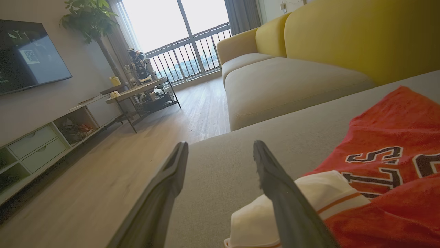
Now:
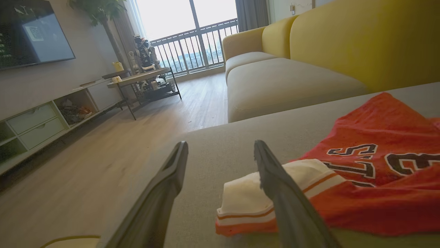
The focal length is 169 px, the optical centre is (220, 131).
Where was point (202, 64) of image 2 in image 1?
[199, 71]
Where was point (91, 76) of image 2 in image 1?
[90, 93]
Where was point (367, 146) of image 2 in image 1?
[391, 150]
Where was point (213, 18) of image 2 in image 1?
[205, 24]
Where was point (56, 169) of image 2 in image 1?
[60, 190]
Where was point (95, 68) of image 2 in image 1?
[92, 85]
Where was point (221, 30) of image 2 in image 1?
[214, 35]
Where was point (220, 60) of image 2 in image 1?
[216, 64]
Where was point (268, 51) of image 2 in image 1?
[264, 51]
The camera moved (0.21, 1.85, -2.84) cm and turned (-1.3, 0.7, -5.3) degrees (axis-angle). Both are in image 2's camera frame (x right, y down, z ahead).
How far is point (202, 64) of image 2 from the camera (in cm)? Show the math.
Same point in image 1: (199, 71)
Lens distortion: small
Without the rotation = (199, 71) rotated by (1.3, -0.7, 5.3) degrees = (203, 65)
Shift in x = 203 - 202 = 1 px, too small to triangulate
Depth by eye ≈ 393.5 cm
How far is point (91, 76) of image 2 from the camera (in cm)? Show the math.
Same point in image 1: (90, 93)
Lens distortion: small
Without the rotation = (90, 93) rotated by (1.3, -0.7, 5.3) degrees = (90, 76)
Shift in x = 90 - 91 = -1 px, too small to triangulate
Depth by eye ≈ 255.3 cm
